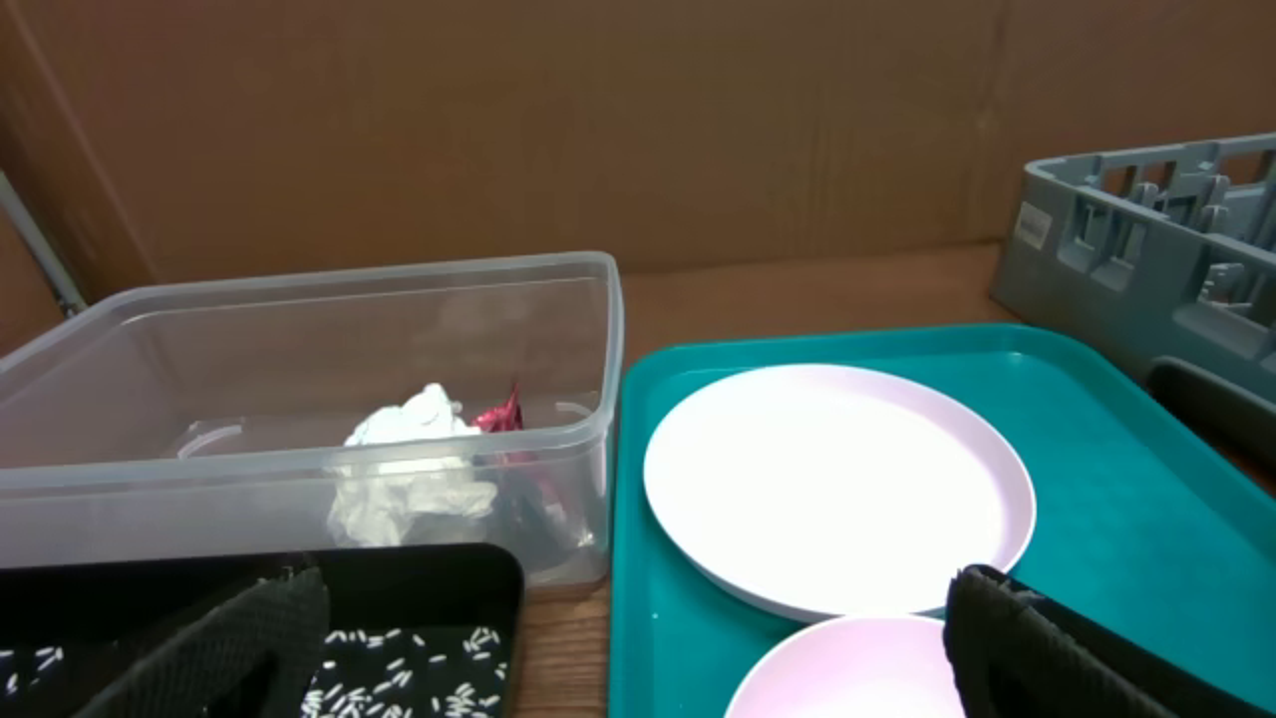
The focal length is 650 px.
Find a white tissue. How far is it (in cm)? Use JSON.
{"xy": [391, 491], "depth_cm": 25.2}
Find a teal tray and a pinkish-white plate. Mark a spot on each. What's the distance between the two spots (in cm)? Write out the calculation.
Teal tray: pixel (1149, 555), depth ~ 29.0 cm
Pinkish-white plate: pixel (840, 487), depth ~ 33.7 cm
Difference across the image ~ 12.8 cm
Depth difference = 33.7 - 29.0 = 4.7 cm
Straight-line distance = sqrt(difference across the image**2 + depth difference**2) = sqrt(12.8**2 + 4.7**2) = 13.6 cm
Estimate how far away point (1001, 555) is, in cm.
27.8
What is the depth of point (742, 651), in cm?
26.6
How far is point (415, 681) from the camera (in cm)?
26.3
